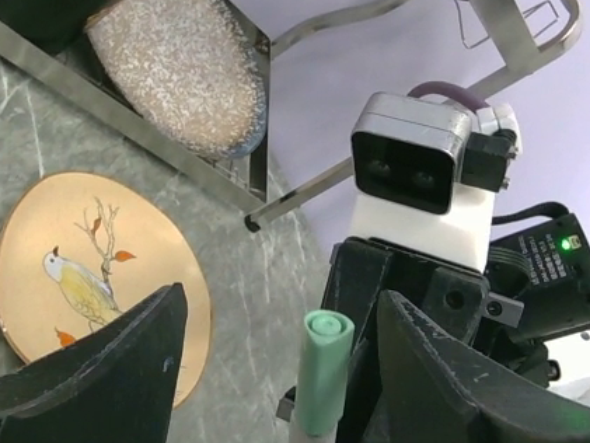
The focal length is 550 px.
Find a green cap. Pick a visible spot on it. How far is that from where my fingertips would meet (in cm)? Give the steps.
Where the fingertips would meet: at (281, 300), depth ≈ 14.9 cm
Green cap: at (325, 351), depth ≈ 12.3 cm
Forward = object depth − fingertip depth = 12.3 − 14.9 = -2.6 cm
Right of the fingertips ≈ 1.1 cm
Down from the fingertips ≈ 0.8 cm
Total distance = √(forward² + right² + down²) = √((-2.6)² + 1.1² + 0.8²) = 2.9 cm
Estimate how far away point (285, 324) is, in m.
0.647
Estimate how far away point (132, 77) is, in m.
0.544
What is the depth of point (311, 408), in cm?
13.0
